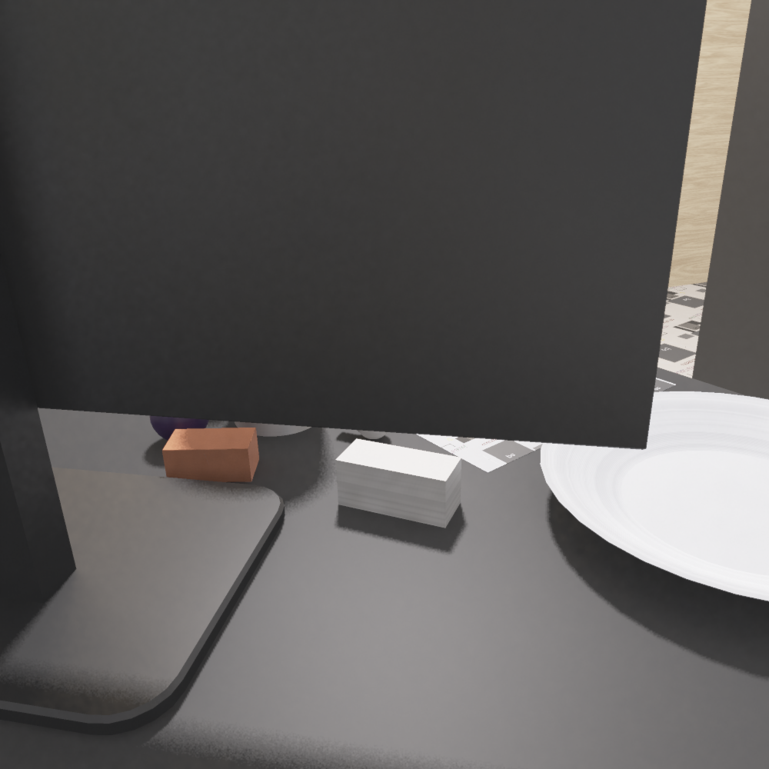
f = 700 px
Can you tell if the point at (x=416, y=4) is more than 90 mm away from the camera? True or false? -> True.
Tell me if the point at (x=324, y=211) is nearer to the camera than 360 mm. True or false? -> True.
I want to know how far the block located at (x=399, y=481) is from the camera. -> 385 mm.
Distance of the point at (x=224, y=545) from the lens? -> 358 mm.
